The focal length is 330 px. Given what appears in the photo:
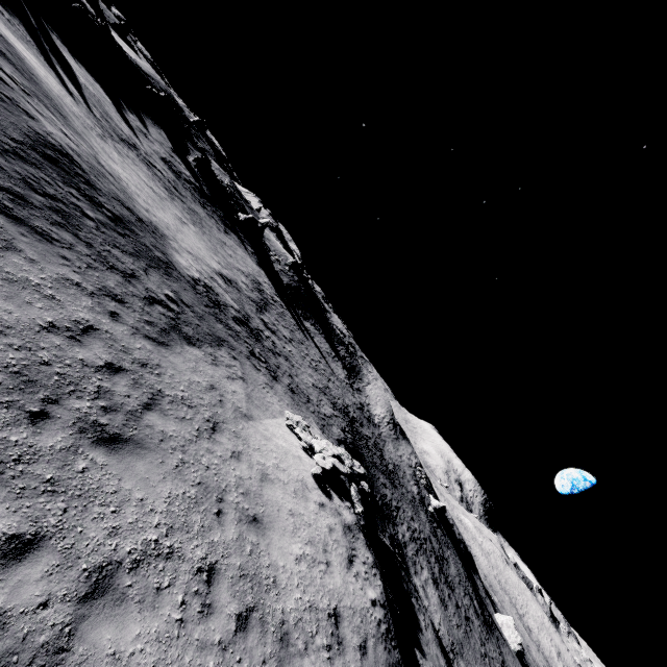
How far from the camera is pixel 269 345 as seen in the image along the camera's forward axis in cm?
2611

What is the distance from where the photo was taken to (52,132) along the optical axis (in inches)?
448

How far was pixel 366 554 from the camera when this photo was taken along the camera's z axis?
11.9 meters

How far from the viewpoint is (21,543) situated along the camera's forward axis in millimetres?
4121

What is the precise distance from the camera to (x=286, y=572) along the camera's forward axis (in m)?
8.10

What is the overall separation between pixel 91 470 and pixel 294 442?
9.42 metres

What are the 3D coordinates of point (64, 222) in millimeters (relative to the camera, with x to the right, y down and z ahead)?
(-7611, -3136, 9422)

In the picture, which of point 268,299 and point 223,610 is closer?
point 223,610

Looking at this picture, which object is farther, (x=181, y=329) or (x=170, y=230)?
(x=170, y=230)

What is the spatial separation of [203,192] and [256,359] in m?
36.6

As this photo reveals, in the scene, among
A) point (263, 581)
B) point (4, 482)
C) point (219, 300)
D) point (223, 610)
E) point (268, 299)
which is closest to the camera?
point (4, 482)

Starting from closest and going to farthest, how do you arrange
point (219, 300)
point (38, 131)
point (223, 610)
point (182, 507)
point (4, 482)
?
point (4, 482) → point (223, 610) → point (182, 507) → point (38, 131) → point (219, 300)

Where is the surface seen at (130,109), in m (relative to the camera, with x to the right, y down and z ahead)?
(-23.06, -25.43, 37.94)

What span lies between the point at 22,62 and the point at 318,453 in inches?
772

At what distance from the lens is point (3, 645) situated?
3.45 meters

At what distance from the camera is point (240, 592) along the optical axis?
21.7 ft

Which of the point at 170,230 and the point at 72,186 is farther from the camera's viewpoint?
the point at 170,230

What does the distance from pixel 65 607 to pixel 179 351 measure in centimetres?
750

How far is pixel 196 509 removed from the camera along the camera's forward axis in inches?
278

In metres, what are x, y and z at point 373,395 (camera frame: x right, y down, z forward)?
(8.42, 13.02, 70.00)

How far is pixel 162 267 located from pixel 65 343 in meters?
7.73

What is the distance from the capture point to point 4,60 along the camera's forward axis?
1169 cm

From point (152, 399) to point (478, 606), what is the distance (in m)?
64.0
